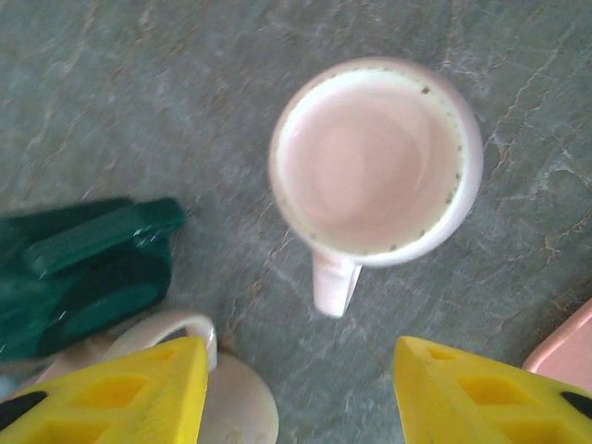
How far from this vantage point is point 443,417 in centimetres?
6.4

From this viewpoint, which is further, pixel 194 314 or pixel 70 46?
pixel 70 46

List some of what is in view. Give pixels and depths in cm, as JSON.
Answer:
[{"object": "handle", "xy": [333, 282], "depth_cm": 12.2}]

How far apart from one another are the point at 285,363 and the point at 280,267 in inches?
2.41

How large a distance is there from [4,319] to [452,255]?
20.7 centimetres

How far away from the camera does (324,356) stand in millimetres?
218

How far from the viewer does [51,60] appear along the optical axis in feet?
0.809

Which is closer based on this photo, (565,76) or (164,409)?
(164,409)

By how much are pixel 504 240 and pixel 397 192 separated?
0.119 m

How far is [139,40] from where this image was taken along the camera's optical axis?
0.226 m

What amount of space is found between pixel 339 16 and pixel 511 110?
3.95 inches

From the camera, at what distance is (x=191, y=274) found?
23.6cm

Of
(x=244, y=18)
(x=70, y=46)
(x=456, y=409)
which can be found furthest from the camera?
(x=70, y=46)

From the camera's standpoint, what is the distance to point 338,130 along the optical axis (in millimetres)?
98

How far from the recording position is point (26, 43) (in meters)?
0.251

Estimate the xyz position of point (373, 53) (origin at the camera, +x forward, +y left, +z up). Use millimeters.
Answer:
(189, -39, 87)

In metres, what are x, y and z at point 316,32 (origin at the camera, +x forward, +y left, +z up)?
(0.196, -0.009, 0.101)

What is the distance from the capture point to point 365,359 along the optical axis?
211mm
